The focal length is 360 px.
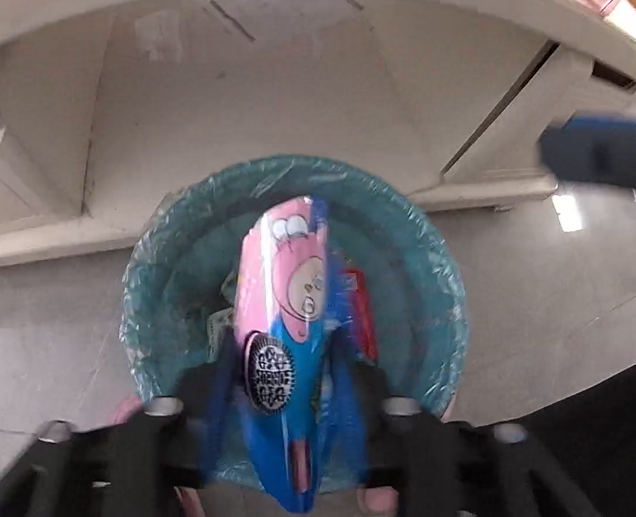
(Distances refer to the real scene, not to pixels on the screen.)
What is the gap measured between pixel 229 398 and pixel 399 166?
464 mm

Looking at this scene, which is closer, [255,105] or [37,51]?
[37,51]

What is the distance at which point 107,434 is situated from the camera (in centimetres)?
7.1

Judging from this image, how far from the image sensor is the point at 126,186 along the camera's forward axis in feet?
1.36

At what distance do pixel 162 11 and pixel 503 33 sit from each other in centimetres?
60.7

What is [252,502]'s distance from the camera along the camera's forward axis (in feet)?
1.35

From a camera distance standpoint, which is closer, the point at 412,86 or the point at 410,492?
the point at 410,492

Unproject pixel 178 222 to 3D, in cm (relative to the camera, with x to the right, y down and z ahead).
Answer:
(-9.9, -2.6, 24.4)

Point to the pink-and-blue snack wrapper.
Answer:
[287,323]

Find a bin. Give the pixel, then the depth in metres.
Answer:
(433, 264), 0.279 metres

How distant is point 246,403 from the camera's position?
115 mm

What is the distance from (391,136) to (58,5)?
0.48m

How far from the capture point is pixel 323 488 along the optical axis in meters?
0.20

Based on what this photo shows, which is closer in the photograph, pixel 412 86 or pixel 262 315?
pixel 262 315

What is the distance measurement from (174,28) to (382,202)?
0.54 m

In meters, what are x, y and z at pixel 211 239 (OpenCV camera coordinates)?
(-0.091, -0.017, 0.299)

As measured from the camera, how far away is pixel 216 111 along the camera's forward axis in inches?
18.82

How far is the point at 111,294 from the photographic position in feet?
1.52

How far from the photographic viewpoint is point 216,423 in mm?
79
